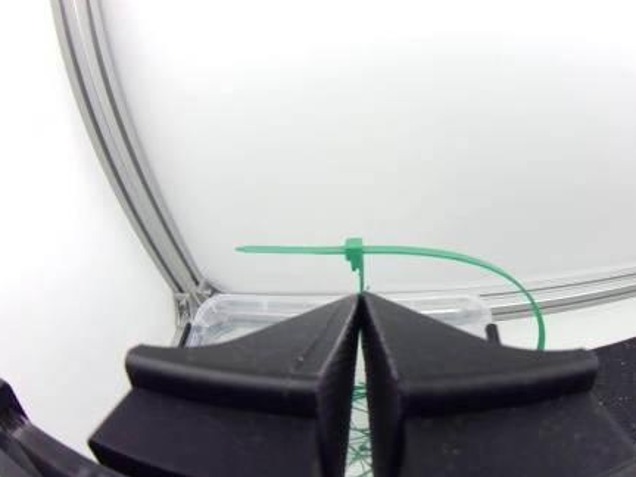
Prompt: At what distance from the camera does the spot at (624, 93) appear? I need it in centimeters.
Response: About 22.2 cm from the camera.

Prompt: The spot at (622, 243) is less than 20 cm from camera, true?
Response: No

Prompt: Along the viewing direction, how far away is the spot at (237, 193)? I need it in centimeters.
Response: Around 39.7 cm.

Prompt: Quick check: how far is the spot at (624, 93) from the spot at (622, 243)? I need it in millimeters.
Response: It's about 264 mm.

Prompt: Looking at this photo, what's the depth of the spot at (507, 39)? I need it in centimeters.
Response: 22.7 cm from the camera.

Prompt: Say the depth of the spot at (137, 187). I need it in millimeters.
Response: It's 357 mm away.

